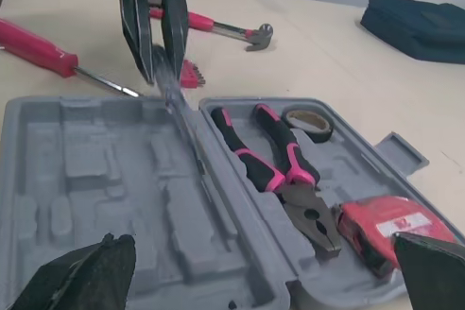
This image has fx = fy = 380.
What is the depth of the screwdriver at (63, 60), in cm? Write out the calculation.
True size ≈ 1.9 cm
Edges: (57, 72), (68, 52)
Size in the image = √((68 - 57)² + (72 - 52)²) = 23 px
Distance from the camera = focal length · true size / size in the image = 380 · 1.9 / 23 = 31.4 cm
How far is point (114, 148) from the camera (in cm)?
23.0
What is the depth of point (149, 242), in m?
0.175
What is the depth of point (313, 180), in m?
0.236
